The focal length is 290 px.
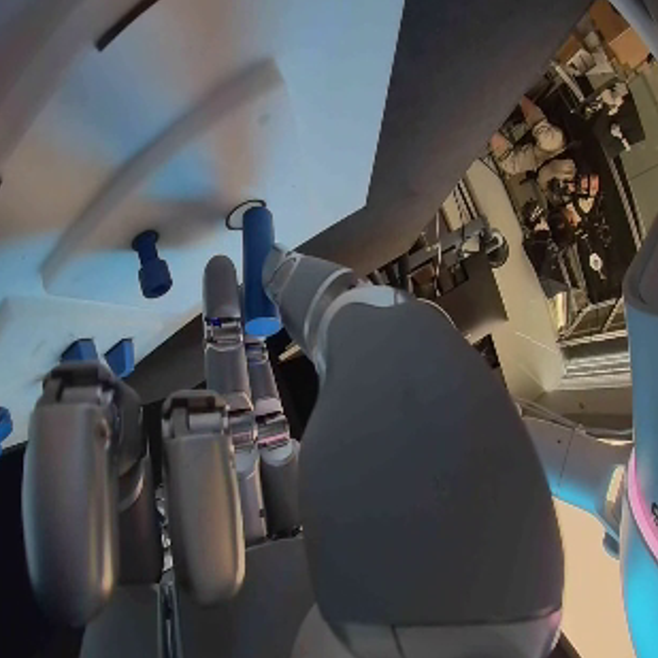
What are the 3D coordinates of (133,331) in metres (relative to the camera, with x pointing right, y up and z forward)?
(-0.128, 0.002, 0.161)

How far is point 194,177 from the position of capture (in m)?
0.093

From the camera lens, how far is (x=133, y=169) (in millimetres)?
74

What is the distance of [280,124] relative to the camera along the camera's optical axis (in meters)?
0.098

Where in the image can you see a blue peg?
(256, 269)

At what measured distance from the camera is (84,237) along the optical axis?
0.077 m

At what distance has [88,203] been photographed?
7.2cm

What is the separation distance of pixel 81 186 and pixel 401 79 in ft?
0.459

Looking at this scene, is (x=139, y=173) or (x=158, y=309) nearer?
(x=139, y=173)

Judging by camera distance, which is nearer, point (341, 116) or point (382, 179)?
point (341, 116)

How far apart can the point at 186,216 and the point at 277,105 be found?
5.2 centimetres

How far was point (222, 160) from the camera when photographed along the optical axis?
94mm

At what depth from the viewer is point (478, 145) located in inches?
9.68

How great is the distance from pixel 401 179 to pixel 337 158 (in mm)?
118

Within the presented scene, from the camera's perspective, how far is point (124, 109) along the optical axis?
5.8 cm

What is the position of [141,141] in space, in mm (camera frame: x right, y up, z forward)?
(-56, 48, 70)

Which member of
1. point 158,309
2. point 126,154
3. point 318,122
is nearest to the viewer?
point 126,154

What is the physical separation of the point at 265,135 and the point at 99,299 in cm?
9.7
